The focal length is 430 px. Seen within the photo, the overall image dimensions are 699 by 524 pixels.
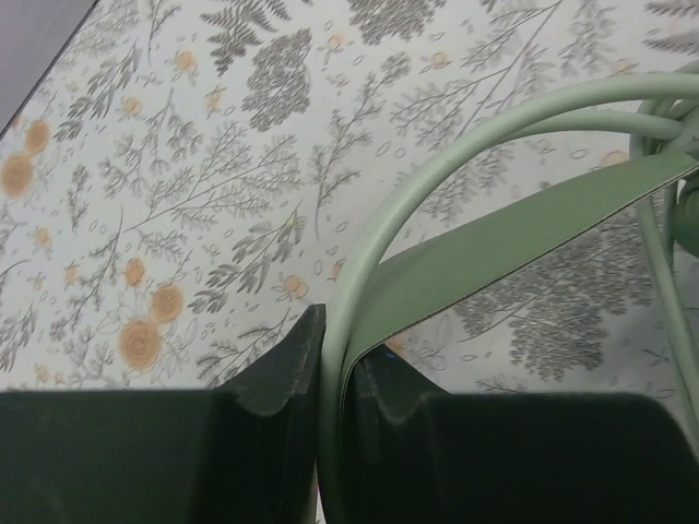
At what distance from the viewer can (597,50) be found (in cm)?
23.5

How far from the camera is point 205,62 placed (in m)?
0.319

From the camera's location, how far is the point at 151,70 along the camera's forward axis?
33.5 centimetres

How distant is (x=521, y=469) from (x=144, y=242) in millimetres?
343

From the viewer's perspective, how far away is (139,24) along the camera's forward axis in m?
0.341

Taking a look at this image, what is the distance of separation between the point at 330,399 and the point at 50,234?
36.6cm

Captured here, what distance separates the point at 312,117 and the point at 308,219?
70mm

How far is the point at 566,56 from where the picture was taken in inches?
9.46

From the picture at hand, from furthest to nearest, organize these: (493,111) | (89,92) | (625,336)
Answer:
(89,92) → (493,111) → (625,336)

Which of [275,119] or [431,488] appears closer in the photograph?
[431,488]

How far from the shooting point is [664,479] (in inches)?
1.17

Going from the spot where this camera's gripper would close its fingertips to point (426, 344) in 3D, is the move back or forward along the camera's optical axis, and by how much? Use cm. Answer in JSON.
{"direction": "forward", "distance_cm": 10.9}

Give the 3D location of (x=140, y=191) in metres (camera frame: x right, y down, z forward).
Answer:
(-0.157, -0.058, 0.333)

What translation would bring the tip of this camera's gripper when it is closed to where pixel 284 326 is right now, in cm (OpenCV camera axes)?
(-3.7, 2.3, 14.0)

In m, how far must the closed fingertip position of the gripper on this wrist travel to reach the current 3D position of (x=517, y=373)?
0.144

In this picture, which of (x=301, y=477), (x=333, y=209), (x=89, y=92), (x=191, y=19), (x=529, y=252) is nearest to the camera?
(x=301, y=477)

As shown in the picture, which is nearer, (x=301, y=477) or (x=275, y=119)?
(x=301, y=477)

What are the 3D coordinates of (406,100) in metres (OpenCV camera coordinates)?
(0.041, -0.104, 0.269)

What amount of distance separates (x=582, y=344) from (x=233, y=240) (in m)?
0.229

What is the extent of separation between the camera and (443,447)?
3.3 cm

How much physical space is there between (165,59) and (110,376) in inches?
9.93

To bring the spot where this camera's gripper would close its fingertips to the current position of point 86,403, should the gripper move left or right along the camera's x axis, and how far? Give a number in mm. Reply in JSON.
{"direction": "left", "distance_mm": 19}

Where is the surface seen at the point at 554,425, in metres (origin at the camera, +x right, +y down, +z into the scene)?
(0.016, 0.012, 0.032)

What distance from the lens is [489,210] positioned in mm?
250

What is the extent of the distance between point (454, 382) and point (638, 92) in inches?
7.43

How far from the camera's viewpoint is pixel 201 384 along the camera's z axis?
0.308 meters

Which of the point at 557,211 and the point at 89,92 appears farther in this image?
the point at 89,92
